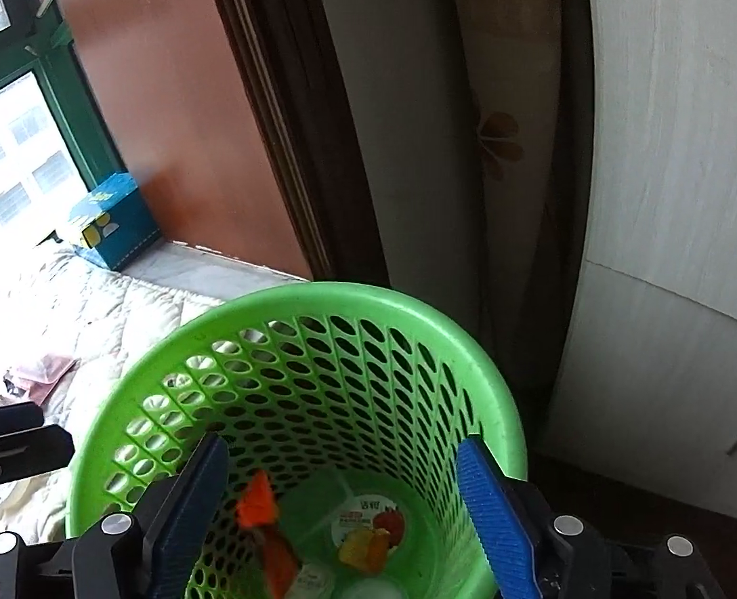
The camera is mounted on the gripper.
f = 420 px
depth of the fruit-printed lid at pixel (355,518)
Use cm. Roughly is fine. Close to 37 cm.
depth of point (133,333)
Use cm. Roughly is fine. Close to 39 cm.
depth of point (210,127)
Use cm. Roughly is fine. Close to 32 cm.
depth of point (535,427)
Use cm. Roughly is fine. Close to 75 cm.
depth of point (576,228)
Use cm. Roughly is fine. Close to 47 cm.
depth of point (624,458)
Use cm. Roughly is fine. Close to 61 cm.
